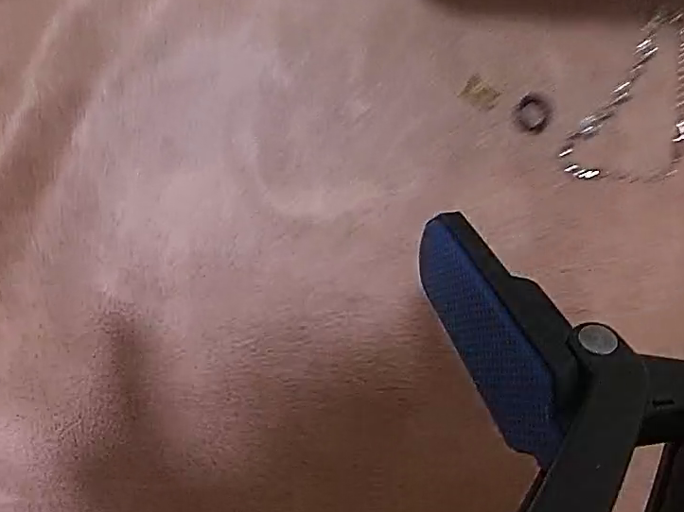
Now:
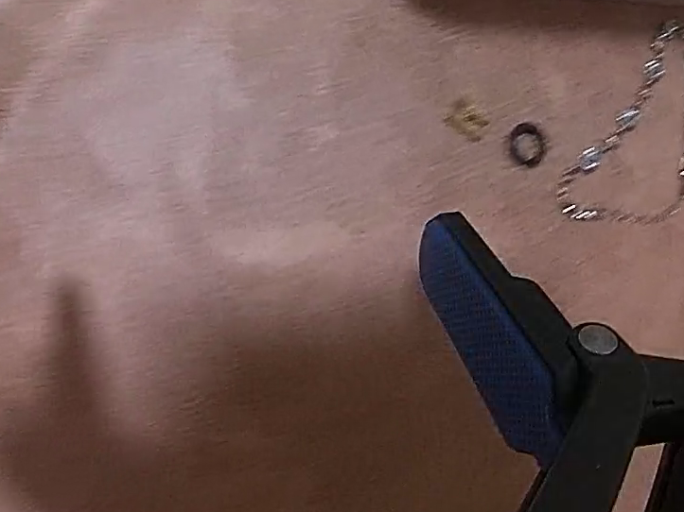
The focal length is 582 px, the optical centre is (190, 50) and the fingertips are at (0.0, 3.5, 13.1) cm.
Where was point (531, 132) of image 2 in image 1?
[536, 103]
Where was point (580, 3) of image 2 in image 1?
out of view
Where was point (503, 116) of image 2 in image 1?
[512, 90]
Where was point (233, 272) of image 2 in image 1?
[286, 222]
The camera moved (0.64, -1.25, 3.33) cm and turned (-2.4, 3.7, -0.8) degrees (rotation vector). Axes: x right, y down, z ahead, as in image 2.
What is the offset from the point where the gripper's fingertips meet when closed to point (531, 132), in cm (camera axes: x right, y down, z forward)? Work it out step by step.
In image 1: (536, 103)
Lens distortion: significant, but it mostly cancels in the depth
Corrected for the turn = (536, 103) rotated by (2.4, -3.7, 0.8) degrees = (485, 81)
Shift in y = 81 - 132 = -51 px
Pixels from centre = 81 - 50 = 31 px
Depth = (focal length * move down - pixels from centre * move ahead) / shift = (582 * (-1.25) - 31 * 3.33) / (-51) = (-727.5 - 103.23) / (-51) = -830.73 / (-51) = 16.3 cm
Right of the camera: about 11.0 cm
Down from the camera: about 2.7 cm
Offset = (right, down, depth) - fingertips = (11.0, 2.7, 16.3) - (0.0, 3.5, 13.1) = (11.0, -0.8, 3.2) cm
Between the fingers? no
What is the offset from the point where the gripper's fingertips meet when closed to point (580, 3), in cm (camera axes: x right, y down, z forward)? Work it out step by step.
In image 1: out of view, so can't triangulate
Depth: about 16.9 cm
Right of the camera: about 13.6 cm
Down from the camera: about -1.7 cm
Offset = (right, down, depth) - fingertips = (13.6, -1.7, 16.9) - (0.0, 3.5, 13.1) = (13.6, -5.2, 3.8) cm
Between the fingers? no
